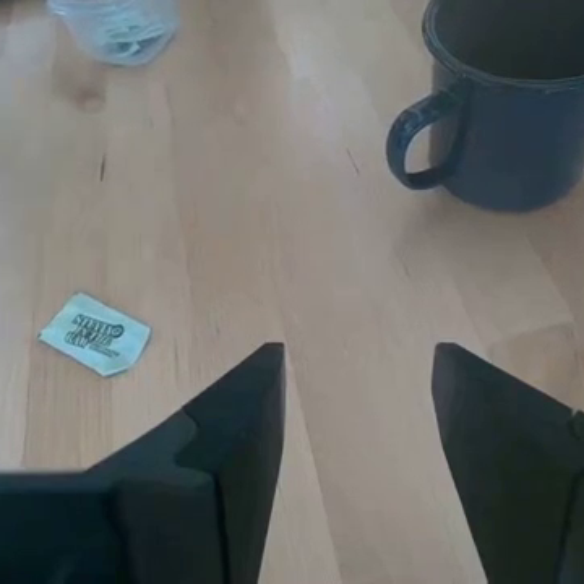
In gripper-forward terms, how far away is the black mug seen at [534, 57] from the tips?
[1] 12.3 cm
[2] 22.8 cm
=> 2
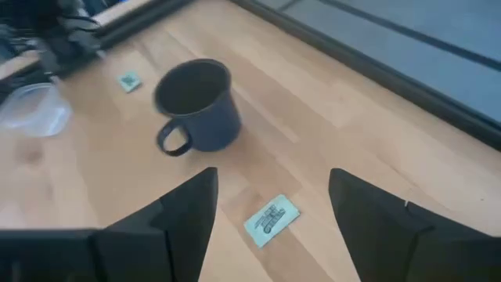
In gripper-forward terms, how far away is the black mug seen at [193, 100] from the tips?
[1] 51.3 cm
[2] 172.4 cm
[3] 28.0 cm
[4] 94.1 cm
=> 3
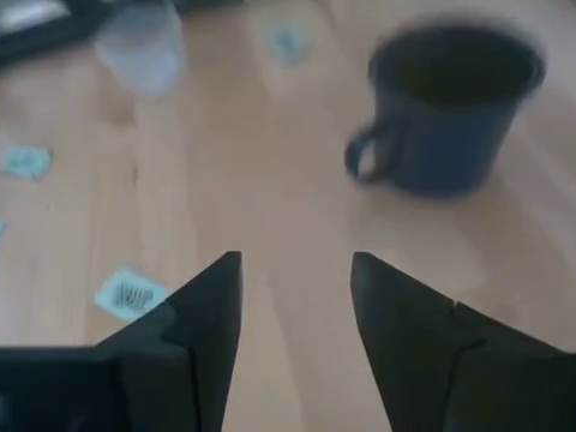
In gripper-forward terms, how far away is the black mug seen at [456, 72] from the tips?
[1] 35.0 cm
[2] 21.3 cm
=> 2
